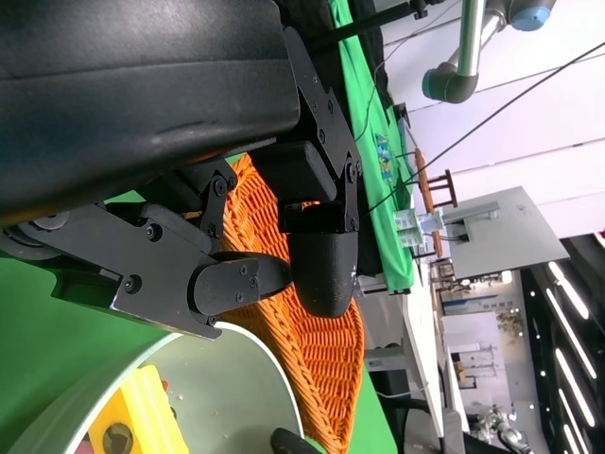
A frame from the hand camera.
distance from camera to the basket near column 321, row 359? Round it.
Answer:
It's about 44 cm away.
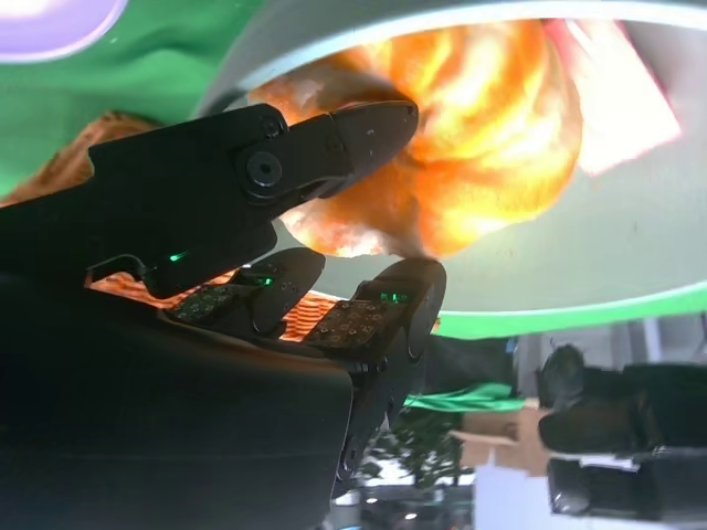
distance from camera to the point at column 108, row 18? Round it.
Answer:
It's about 15 cm away.
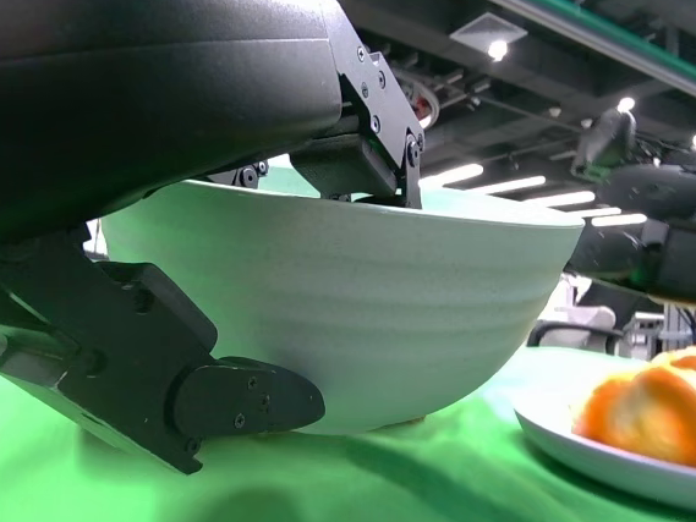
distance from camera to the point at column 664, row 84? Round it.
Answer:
It's about 347 cm away.
